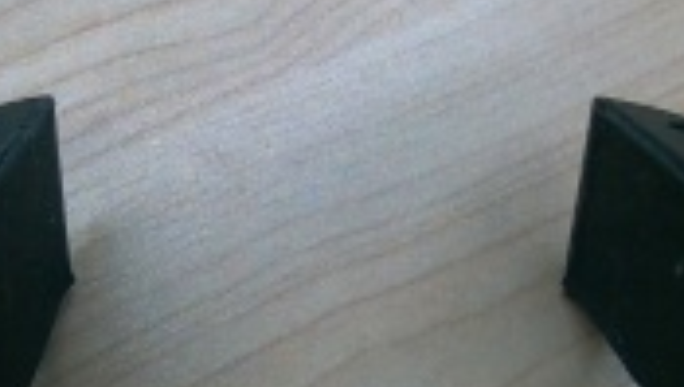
Query: Estimate depth: the spot at [486, 256].
Result: 0.109m
Query: The spot at [322, 107] and the spot at [177, 37]: distance?
Result: 0.023m
Query: What's the z-distance of the spot at [467, 209] from the camera?
Result: 0.111m
